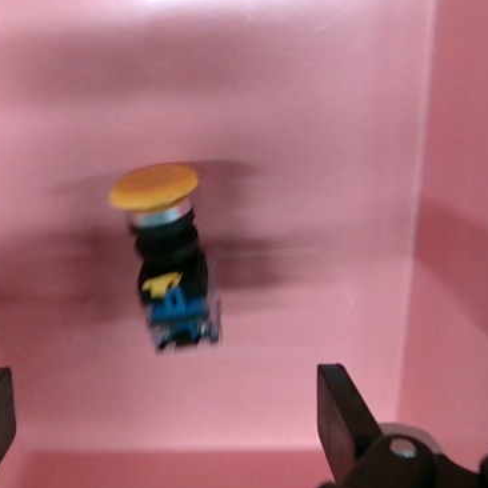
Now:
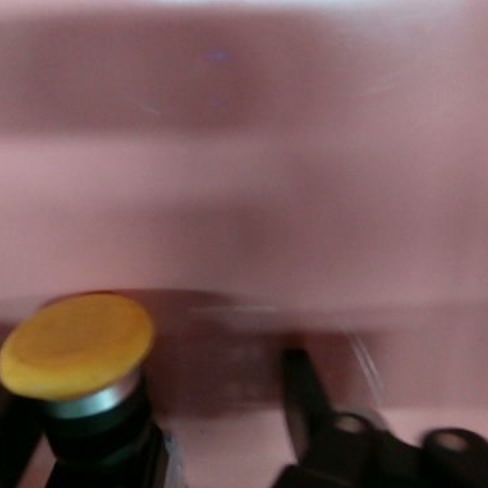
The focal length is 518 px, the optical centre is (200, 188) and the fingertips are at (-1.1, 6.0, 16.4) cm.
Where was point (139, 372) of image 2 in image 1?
[193, 205]
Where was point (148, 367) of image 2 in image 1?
[194, 214]
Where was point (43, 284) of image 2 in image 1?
[126, 163]
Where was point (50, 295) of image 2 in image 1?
[130, 170]
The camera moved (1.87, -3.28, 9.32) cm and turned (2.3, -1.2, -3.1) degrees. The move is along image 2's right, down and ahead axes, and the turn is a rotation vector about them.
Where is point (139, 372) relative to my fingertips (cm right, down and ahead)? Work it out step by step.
Match in image 1: (193, 205)
Lens distortion: small
Corrected for the turn = (193, 205) rotated by (-2.3, 1.2, 3.1) degrees = (202, 226)
Parallax in y = 226 - 372 = -146 px
Pixels from centre = 226 - 188 = 38 px
Depth = (focal length × move down - pixels from centre × move ahead) / parallax = (518 × (-3.28) - 38 × 9.32) / (-146) = (-1699.04 - 354.16) / (-146) = -2053.2 / (-146) = 14.1 cm
Right of the camera = (x - centre x) × depth / focal length = (139 - 200) × 14.1 / 518 = -1.7 cm
Down from the camera = (y - centre y) × depth / focal length = (372 - 188) × 14.1 / 518 = 5.0 cm
From the fingertips = (right, down, depth) - fingertips = (-1.7, 5.0, 14.1) - (-1.1, 6.0, 16.4) = (-0.6, -1.0, -2.3) cm
Would the fingertips close on that exact spot? maybe
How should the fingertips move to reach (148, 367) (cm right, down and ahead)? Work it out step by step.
Match in image 1: (194, 214)
Lens distortion: small
Corrected for the turn = (194, 214) rotated by (-2.3, 1.2, 3.1) degrees = (203, 235)
Parallax in y = 235 - 367 = -132 px
Pixels from centre = 235 - 188 = 47 px
Depth = (focal length × move down - pixels from centre × move ahead) / parallax = (518 × (-3.28) - 47 × 9.32) / (-132) = (-1699.04 - 438.04) / (-132) = -2137.08 / (-132) = 16.2 cm
Right of the camera = (x - centre x) × depth / focal length = (148 - 200) × 16.2 / 518 = -1.6 cm
Down from the camera = (y - centre y) × depth / focal length = (367 - 188) × 16.2 / 518 = 5.6 cm
From the fingertips = (right, down, depth) - fingertips = (-1.6, 5.6, 16.2) - (-1.1, 6.0, 16.4) = (-0.5, -0.4, -0.2) cm
Would the fingertips close on that exact spot? yes
